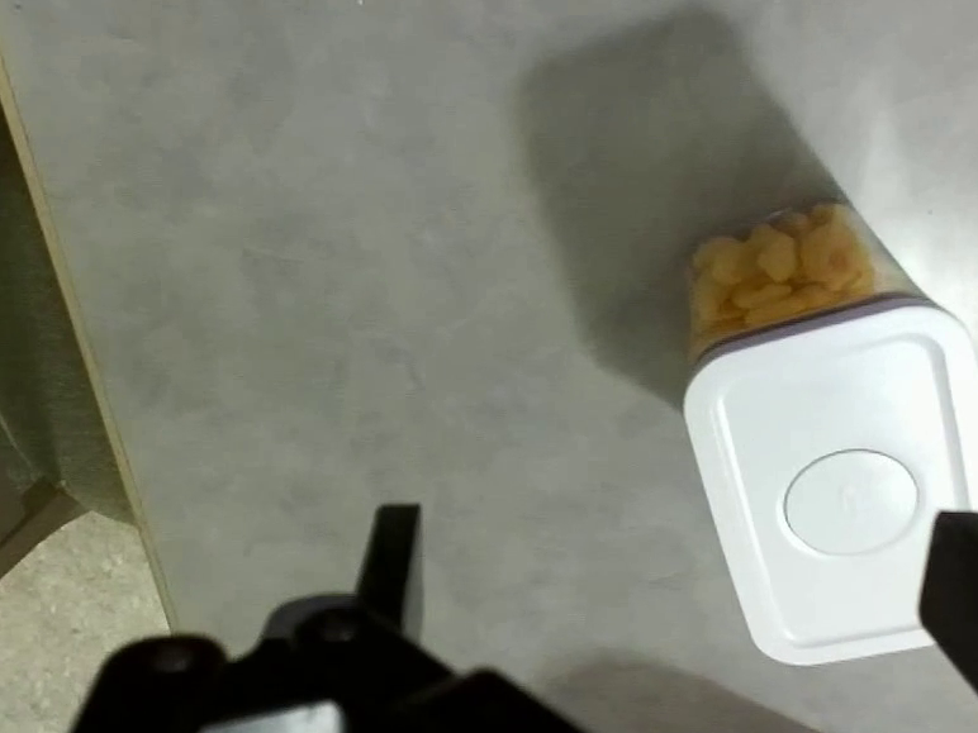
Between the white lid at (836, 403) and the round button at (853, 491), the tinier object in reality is the round button.
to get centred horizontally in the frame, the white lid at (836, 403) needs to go left.
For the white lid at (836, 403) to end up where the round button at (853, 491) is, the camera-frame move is 0.5 in right, 1.4 in down and 0.7 in forward.
